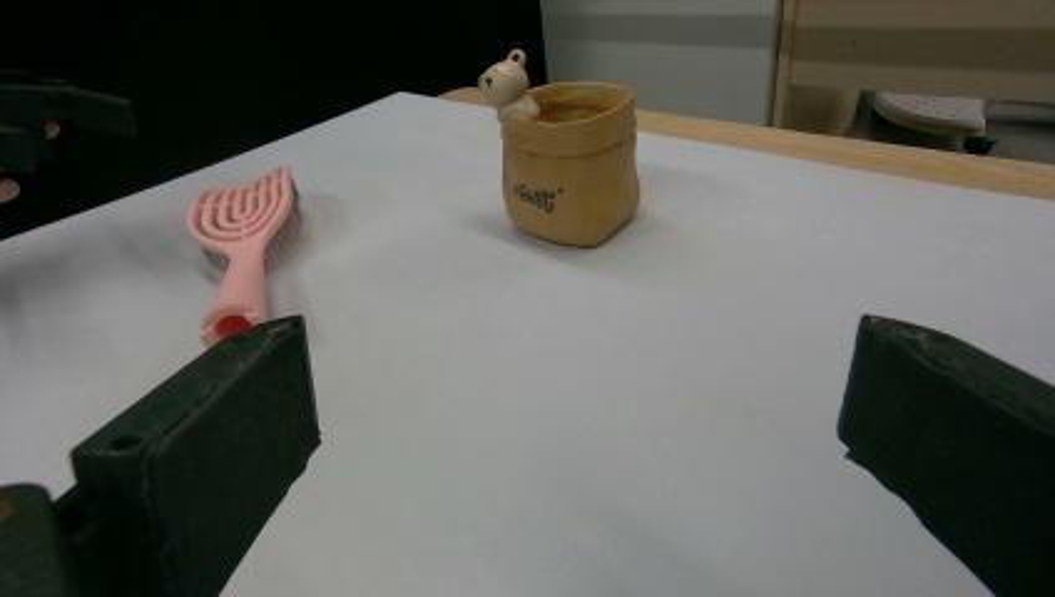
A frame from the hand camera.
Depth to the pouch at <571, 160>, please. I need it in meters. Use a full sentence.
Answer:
The distance between the lens and the pouch at <571, 160> is 0.289 m.
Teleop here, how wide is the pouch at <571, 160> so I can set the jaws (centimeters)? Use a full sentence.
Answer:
The width across the pouch at <571, 160> works out to 7.7 cm.
